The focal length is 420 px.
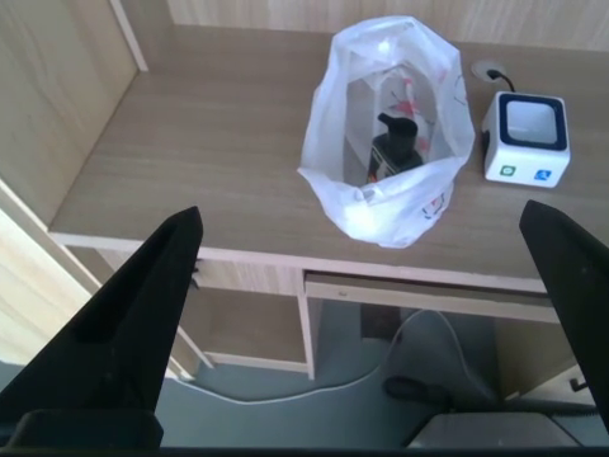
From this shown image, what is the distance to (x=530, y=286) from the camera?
18.97 inches

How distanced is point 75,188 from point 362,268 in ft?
1.27

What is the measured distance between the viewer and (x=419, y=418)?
1.02 meters

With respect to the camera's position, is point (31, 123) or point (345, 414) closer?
point (31, 123)

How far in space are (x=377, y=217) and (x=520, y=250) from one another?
0.20m

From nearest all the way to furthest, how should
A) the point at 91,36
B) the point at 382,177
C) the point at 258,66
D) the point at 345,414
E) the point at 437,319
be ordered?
the point at 382,177 < the point at 91,36 < the point at 258,66 < the point at 345,414 < the point at 437,319

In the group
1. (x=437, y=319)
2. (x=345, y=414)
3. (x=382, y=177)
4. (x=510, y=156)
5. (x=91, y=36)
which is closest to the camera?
(x=382, y=177)

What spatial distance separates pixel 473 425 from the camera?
972 millimetres

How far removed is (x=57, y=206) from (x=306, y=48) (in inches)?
18.23

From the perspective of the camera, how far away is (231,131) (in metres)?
0.62

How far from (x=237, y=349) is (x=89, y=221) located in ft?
1.94

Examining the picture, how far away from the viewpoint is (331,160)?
1.715 feet

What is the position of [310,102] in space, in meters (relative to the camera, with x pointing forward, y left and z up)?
(0.657, -0.008, 0.193)

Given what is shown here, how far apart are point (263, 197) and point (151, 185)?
5.86 inches

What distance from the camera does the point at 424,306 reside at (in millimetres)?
599

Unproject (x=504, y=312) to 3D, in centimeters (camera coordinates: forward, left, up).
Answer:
(58.2, -27.8, -11.8)

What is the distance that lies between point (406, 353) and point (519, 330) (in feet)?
0.93

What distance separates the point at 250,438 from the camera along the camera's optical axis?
1021 mm

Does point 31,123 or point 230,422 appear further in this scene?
point 230,422

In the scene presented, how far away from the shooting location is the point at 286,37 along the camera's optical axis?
2.481 feet

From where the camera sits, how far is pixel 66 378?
74mm

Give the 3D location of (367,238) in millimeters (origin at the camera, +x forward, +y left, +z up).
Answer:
(443, -65, -11)

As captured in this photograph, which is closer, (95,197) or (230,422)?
(95,197)
